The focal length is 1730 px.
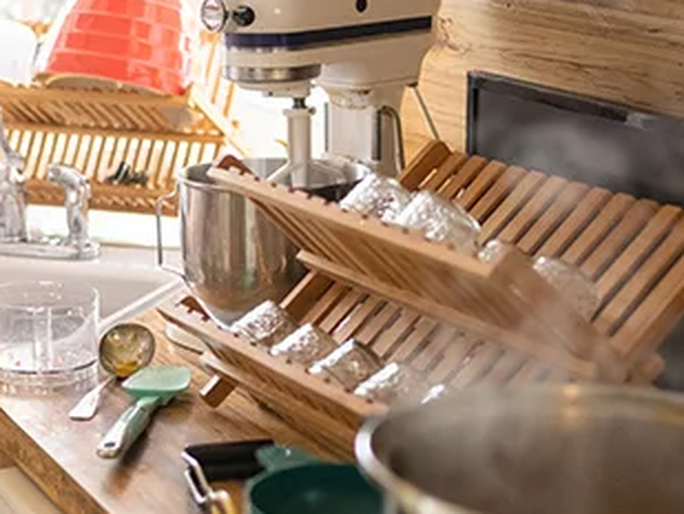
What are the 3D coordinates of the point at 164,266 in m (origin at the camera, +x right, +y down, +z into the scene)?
(-0.25, 0.01, 2.47)

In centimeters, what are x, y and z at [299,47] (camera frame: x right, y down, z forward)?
(-5, -22, 185)

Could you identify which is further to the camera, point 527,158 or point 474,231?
point 527,158

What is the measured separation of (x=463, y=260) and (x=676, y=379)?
31cm

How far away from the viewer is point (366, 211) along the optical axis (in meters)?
1.72

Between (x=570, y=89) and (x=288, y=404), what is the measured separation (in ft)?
1.87

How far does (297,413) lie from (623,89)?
1.82 ft

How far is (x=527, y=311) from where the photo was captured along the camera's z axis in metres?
1.51

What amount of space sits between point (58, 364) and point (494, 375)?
0.60 m

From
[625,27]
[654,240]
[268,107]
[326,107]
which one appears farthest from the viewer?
[268,107]

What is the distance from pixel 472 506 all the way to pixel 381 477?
155 mm

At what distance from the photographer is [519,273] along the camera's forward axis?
4.72 feet

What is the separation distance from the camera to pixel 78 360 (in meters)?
2.00

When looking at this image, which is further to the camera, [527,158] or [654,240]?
[527,158]

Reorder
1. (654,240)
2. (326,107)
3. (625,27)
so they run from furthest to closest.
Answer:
(326,107) > (625,27) > (654,240)

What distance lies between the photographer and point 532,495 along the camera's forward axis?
45.8 inches

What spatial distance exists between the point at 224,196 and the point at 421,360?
343mm

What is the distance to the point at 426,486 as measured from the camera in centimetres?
112

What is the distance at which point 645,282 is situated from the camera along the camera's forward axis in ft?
5.07

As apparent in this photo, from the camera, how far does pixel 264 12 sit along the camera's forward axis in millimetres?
1830

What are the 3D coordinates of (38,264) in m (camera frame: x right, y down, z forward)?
(-0.44, 0.01, 2.49)

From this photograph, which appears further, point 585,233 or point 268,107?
point 268,107

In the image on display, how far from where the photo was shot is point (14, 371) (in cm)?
198
